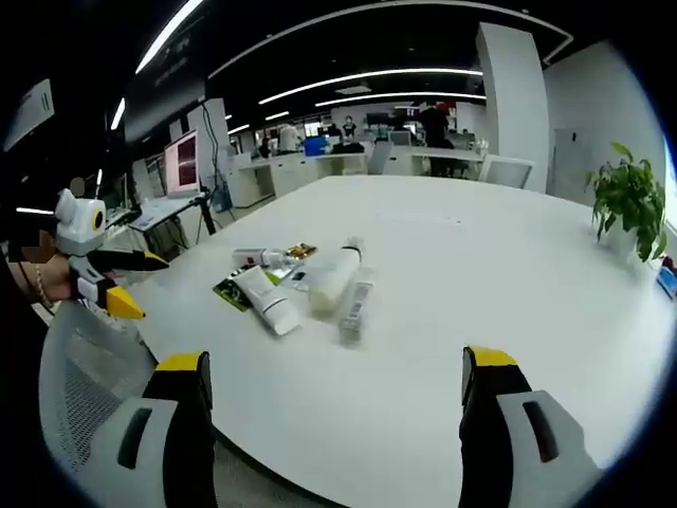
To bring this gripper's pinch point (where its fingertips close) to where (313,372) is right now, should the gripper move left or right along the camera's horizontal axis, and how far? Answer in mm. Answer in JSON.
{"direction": "left", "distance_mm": 36}

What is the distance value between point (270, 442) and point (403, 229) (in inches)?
19.58

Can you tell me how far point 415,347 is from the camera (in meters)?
0.239

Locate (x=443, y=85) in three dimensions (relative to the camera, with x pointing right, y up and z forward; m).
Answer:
(2.733, 4.289, 3.944)

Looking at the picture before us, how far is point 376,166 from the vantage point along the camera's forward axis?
6.845 ft

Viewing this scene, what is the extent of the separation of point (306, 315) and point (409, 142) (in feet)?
13.407

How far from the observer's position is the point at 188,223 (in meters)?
1.806

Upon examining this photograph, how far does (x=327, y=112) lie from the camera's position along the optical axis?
515.8 centimetres

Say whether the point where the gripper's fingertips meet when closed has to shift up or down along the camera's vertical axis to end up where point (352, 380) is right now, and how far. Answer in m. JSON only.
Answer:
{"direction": "down", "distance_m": 0.080}

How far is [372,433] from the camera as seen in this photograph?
15.7 cm

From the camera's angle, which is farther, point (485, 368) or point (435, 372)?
point (435, 372)

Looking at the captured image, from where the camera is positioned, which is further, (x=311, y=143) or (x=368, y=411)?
(x=311, y=143)

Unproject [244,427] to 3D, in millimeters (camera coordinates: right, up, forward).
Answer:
(-94, -178, 167)

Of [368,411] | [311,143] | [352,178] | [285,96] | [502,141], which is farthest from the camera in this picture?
[285,96]

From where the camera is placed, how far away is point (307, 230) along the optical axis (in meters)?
0.586

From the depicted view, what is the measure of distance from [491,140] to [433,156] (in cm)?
98.7

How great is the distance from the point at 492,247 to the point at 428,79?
6.002 metres

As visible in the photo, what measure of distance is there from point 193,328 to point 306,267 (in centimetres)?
23.9

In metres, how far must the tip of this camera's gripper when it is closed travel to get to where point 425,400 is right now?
0.131

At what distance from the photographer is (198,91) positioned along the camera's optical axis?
1.413 ft

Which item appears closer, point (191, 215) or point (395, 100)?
point (191, 215)

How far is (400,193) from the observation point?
79.3 cm

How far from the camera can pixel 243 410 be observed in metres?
0.186

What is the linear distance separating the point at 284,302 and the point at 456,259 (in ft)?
1.034

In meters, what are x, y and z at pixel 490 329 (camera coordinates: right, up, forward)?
(0.204, -0.098, 0.232)

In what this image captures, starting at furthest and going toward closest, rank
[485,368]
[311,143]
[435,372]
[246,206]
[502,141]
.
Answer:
1. [246,206]
2. [311,143]
3. [502,141]
4. [435,372]
5. [485,368]

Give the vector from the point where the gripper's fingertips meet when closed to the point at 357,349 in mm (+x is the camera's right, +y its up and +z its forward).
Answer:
(14, -58, 123)
